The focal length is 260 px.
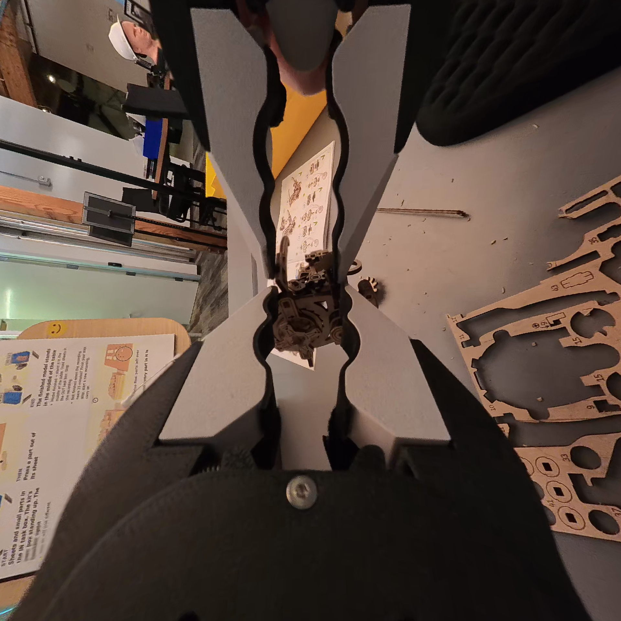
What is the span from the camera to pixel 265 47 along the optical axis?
0.293 feet

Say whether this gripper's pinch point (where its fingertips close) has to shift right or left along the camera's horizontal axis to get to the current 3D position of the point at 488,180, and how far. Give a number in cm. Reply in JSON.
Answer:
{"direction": "right", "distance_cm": 13.0}

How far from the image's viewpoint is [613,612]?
0.128 metres

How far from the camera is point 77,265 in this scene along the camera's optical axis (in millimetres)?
3401

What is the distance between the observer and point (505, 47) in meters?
0.171

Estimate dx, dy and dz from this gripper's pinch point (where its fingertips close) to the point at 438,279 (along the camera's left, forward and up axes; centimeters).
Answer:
(-10.6, 6.2, 1.1)

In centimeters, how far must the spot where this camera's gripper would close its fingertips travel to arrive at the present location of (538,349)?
14.5

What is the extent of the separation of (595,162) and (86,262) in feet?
14.779

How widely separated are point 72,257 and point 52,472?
4126 mm

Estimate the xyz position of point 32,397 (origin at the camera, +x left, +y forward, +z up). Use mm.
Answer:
(378, 355, -118)

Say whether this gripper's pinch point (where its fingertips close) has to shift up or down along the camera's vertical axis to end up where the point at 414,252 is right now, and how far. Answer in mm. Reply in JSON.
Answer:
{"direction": "up", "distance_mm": 38}

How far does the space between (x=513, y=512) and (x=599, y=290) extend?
0.152 m

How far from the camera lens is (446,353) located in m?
0.205

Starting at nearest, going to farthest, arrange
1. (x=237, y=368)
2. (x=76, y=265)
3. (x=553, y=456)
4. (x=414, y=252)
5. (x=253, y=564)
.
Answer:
1. (x=253, y=564)
2. (x=237, y=368)
3. (x=553, y=456)
4. (x=414, y=252)
5. (x=76, y=265)

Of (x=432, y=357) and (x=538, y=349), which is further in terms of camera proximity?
(x=538, y=349)

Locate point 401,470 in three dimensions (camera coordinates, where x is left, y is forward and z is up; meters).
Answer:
(-0.022, 0.063, -0.038)

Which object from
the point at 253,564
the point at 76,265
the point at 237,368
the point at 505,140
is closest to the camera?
the point at 253,564

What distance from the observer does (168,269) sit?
3951mm

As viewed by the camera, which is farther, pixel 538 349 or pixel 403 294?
pixel 403 294

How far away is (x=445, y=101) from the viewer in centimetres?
20.2

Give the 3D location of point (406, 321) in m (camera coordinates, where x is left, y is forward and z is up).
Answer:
(-0.087, 0.237, -0.010)

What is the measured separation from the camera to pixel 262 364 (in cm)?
8.4

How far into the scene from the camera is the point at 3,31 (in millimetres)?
4405

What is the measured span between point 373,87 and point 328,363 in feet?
0.888

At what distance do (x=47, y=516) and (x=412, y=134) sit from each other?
0.606 m

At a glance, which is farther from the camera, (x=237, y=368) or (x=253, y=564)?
(x=237, y=368)

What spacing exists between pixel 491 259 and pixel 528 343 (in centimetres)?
6.1
